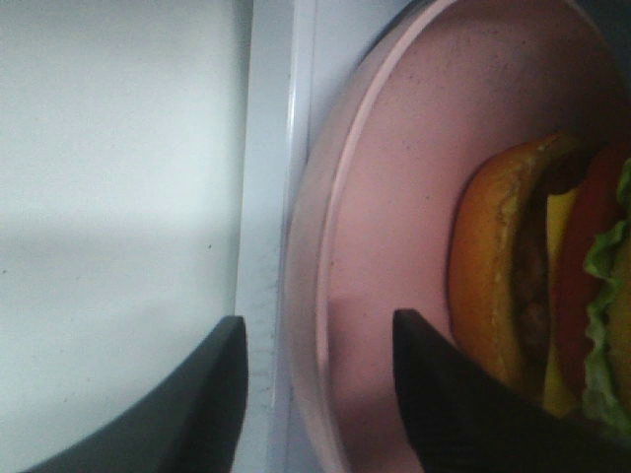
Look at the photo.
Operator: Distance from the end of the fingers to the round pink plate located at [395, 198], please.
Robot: Around 8.1 centimetres
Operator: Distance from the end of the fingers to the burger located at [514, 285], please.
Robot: Around 9.3 centimetres
